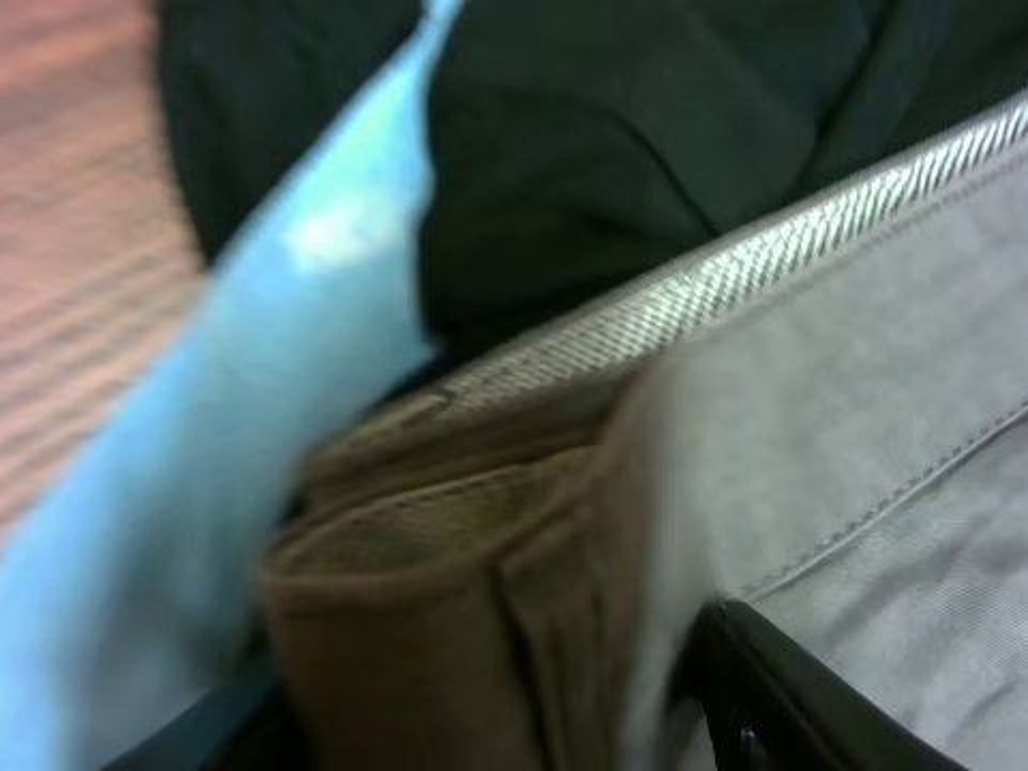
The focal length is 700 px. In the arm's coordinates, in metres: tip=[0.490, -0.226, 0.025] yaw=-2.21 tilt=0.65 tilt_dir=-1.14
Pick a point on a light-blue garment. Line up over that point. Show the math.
Light-blue garment: at (108, 617)
Where the gripper would land: (532, 638)
Offset right in the image: about -0.056 m
Offset up in the image: about 0.001 m
Image right, in the arm's axes = (cos(yaw), sin(yaw)) = (cos(-2.21), sin(-2.21)) = (-0.597, -0.803)
Image up, in the arm's axes = (-sin(yaw), cos(yaw)) = (0.803, -0.597)
Move = offset right * image right + offset up * image up = -0.056 * (-0.597, -0.803) + 0.001 * (0.803, -0.597) = (0.034, 0.044) m
New position = tip + move = (0.490, -0.226) + (0.034, 0.044) = (0.524, -0.182) m
Length of the move = sqrt(0.034^2 + 0.044^2) = 0.056 m
Lined up before moving (within 0.02 m)? 0.056 >= 0.02, so no
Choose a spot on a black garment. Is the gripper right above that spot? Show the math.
Black garment: at (641, 118)
Where the gripper would land: (532, 638)
Offset right in the image: about 0.019 m
Offset up in the image: about 0.079 m
Image right, in the arm's axes = (cos(yaw), sin(yaw)) = (cos(-2.21), sin(-2.21)) = (-0.597, -0.803)
Image up, in the arm's axes = (-sin(yaw), cos(yaw)) = (0.803, -0.597)
Move = offset right * image right + offset up * image up = 0.019 * (-0.597, -0.803) + 0.079 * (0.803, -0.597) = (0.052, -0.062) m
New position = tip + move = (0.490, -0.226) + (0.052, -0.062) = (0.542, -0.288) m
Length of the move = sqrt(0.052^2 + (-0.062)^2) = 0.081 m
Lined up (within 0.02 m)? 0.081 >= 0.02, so no
